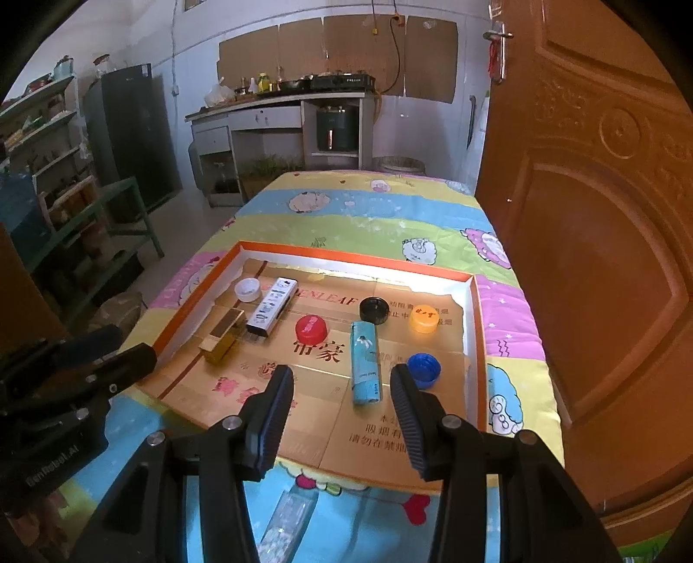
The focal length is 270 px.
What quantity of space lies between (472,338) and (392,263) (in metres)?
0.122

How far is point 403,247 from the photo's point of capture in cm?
37.0

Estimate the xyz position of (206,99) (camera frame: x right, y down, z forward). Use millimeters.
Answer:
(-929, -1367, 1214)

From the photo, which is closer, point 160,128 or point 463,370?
point 463,370

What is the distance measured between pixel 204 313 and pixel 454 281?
0.955 ft

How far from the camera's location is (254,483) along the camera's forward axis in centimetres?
15.9

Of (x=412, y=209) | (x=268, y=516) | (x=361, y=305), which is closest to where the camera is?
(x=268, y=516)

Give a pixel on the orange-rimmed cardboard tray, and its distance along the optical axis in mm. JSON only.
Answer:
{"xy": [473, 312], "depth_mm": 252}

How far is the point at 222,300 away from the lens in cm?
29.8

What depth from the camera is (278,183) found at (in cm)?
60.2

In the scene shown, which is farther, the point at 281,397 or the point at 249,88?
the point at 249,88

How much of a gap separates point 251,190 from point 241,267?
60.13 inches

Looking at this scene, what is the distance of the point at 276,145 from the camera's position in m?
1.595

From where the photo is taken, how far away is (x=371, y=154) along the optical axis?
1466 millimetres

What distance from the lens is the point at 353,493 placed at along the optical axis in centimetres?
15.6

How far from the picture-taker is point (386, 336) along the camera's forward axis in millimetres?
256

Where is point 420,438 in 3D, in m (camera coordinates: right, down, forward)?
(0.023, 0.042, 0.072)

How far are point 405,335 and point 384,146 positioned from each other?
1797mm
